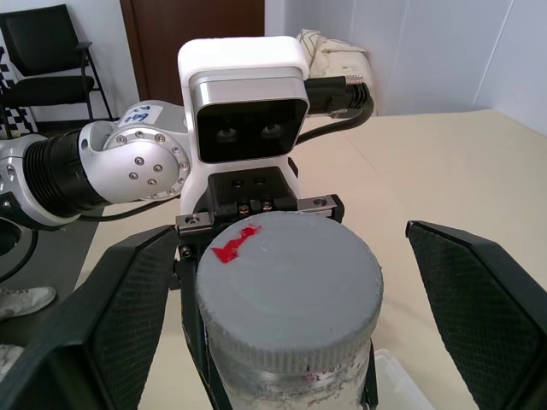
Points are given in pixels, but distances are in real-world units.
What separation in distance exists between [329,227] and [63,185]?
21.0 centimetres

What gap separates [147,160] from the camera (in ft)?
0.711

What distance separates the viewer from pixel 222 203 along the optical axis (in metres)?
0.139

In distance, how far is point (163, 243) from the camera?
0.285 feet

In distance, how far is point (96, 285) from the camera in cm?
6.5

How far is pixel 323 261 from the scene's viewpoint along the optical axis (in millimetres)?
84

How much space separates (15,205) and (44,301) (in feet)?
3.766

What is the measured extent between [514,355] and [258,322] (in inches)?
1.90

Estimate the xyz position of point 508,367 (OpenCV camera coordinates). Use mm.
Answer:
(46, 31, 62)

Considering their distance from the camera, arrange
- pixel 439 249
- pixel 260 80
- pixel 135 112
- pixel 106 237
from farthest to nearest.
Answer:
pixel 106 237
pixel 135 112
pixel 260 80
pixel 439 249

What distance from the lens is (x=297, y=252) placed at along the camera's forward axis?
85 mm

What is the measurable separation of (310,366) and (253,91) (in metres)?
0.090

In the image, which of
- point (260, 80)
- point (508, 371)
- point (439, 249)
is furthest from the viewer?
point (260, 80)

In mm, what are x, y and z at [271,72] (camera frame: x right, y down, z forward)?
(1, -48, 124)

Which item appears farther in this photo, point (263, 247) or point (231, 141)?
point (231, 141)

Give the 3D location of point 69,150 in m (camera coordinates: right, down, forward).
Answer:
(-0.133, -0.035, 0.226)

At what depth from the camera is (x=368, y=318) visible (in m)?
0.074

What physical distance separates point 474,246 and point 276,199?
81 millimetres

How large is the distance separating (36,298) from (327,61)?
129.3cm

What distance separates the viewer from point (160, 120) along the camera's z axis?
22.1 cm

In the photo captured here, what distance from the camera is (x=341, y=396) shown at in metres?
0.082

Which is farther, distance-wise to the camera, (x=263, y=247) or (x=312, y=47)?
(x=312, y=47)

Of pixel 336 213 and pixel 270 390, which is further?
pixel 336 213
